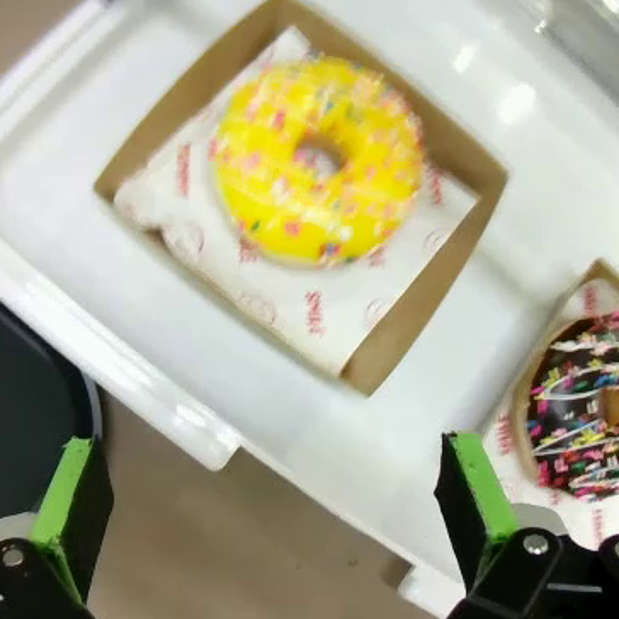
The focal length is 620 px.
**Question:** Sweeping across the image from its right edge, which of the dark sprinkled donut at 602,395 or the yellow donut at 306,216 would the gripper draw level with first?
**Answer:** the dark sprinkled donut

**Question:** If the image's left-right axis were kept as is, which side of the yellow donut at 306,216 would the dark sprinkled donut at 602,395 be on: left or right?
**Answer:** right

